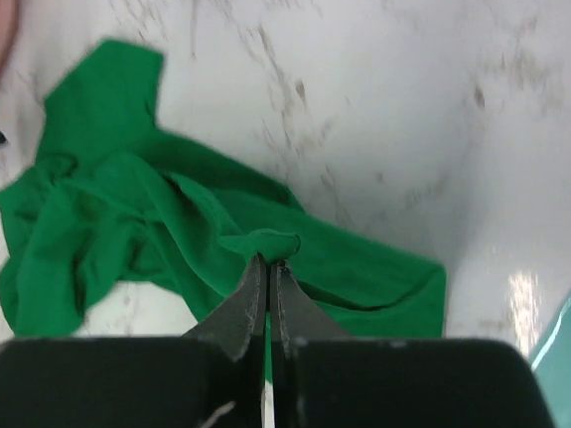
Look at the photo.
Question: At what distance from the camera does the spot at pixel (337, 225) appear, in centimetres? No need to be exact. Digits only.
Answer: 29

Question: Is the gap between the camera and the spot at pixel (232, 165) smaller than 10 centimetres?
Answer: nope

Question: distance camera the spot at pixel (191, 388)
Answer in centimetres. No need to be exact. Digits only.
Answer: 3

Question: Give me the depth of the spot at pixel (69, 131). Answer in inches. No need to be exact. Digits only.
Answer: 17

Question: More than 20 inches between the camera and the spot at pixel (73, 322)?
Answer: nope

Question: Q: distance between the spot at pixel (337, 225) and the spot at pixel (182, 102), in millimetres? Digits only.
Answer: 191

